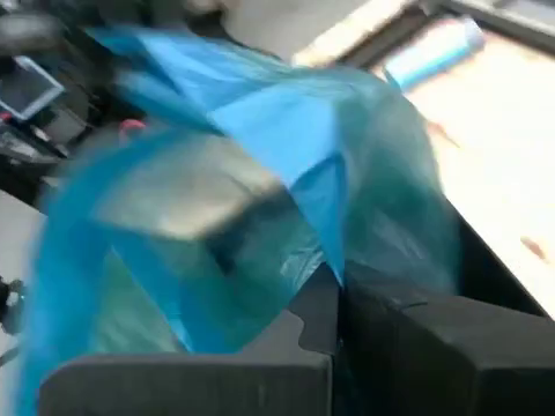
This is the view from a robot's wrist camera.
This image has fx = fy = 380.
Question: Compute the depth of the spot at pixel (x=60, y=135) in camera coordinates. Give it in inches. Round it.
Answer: 100 in

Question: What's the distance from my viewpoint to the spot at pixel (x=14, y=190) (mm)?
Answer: 566 mm

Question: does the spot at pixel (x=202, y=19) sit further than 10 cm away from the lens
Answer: yes

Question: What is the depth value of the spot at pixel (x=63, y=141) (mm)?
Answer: 2573 mm

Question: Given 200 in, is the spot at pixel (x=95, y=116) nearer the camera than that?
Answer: yes

